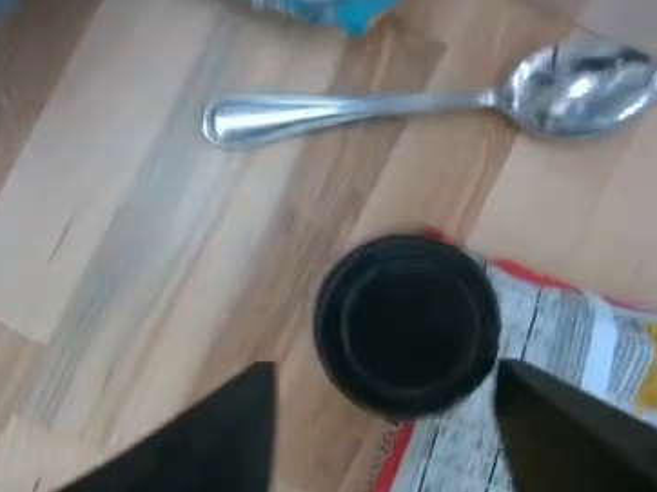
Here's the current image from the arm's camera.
**Question:** Is the dark-lidded spice jar at a larger or smaller distance from the camera than the red packet? Say farther or closer.
Options: closer | farther
**Answer:** closer

**Question:** To reach the red packet in this image, which way should the dark-lidded spice jar go vertically?
Options: up | down
**Answer:** down

**Question:** Given a 6 centimetres finger opening, is the dark-lidded spice jar narrow enough?
Options: No | Yes
**Answer:** Yes

**Question:** If the camera stays put, does the red packet need to go right or left to end up horizontally centred?
Options: right | left
**Answer:** left

